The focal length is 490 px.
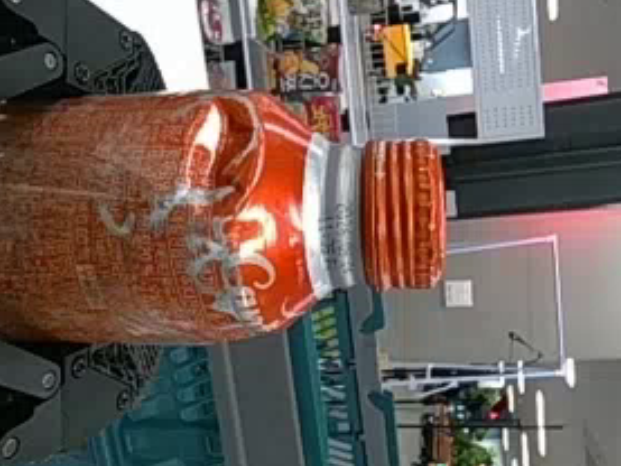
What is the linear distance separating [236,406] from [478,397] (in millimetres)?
7991

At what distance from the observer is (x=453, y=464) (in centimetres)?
781.3

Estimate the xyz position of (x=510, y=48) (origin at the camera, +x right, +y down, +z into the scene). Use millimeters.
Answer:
(585, -543, 1363)

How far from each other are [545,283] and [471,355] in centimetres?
48.3

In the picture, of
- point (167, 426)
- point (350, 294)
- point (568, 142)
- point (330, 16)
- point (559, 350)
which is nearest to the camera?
point (167, 426)

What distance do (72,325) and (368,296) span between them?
44.4 centimetres

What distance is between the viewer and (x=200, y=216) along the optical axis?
115mm

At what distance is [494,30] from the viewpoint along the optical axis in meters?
1.36

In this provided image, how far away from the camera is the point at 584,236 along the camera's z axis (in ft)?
6.77

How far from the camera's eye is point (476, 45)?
138.6cm

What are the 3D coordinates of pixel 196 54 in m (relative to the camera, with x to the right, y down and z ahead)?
(-0.151, -0.239, 0.654)

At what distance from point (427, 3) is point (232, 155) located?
8706 millimetres

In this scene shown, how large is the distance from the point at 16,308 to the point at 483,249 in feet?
7.31

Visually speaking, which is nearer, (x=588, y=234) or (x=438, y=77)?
(x=588, y=234)

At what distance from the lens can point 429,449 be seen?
7910 mm

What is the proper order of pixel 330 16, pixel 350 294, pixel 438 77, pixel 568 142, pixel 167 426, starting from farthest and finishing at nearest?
1. pixel 438 77
2. pixel 330 16
3. pixel 568 142
4. pixel 350 294
5. pixel 167 426

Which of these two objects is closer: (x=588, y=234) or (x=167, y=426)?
(x=167, y=426)

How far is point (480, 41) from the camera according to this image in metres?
1.38

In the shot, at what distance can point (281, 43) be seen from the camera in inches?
57.36

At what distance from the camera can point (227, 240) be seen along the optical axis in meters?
0.11

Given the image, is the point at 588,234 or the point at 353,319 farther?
the point at 588,234

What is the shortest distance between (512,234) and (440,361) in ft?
2.30

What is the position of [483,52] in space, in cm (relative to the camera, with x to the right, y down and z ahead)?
(51.1, -53.5, 138.5)
